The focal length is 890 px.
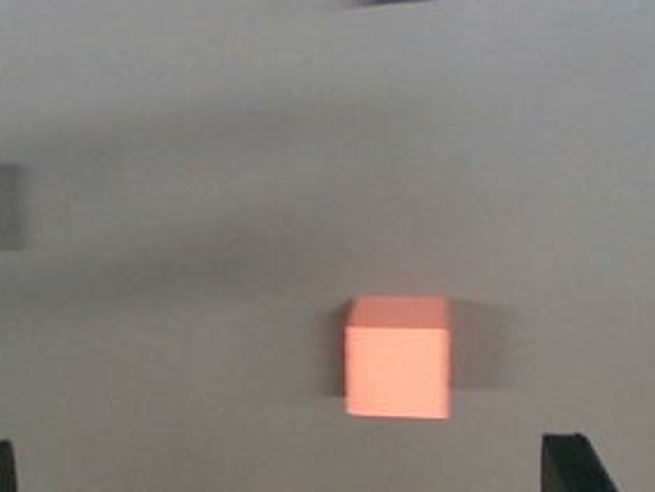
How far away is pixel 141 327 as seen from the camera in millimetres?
659

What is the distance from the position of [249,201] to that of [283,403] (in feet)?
0.50

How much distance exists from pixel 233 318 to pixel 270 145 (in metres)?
0.13

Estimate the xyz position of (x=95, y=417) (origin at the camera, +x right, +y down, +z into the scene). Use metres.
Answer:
(-0.172, 0.125, 0.685)

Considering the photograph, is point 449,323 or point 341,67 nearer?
point 341,67

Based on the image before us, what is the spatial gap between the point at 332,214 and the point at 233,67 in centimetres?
12.1

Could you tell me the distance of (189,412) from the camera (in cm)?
67.4

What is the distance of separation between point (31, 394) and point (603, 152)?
45.0 cm

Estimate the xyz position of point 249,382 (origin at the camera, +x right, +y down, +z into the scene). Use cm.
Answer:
(-5.6, 9.6, 66.1)

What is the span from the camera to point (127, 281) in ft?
2.13

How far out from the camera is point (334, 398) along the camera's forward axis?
2.151ft

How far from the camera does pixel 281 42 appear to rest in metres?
0.58

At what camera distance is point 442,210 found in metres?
0.60

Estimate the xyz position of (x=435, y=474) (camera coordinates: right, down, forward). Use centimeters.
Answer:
(7.8, 16.2, 66.3)

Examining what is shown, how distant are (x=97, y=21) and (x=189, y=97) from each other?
0.08m

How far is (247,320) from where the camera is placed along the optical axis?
0.65m

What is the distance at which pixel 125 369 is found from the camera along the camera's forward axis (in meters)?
0.67

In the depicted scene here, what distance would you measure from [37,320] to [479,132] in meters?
0.35

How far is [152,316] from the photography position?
0.66 meters

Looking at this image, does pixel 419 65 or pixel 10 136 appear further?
pixel 10 136

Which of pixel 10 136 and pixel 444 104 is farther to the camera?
pixel 10 136
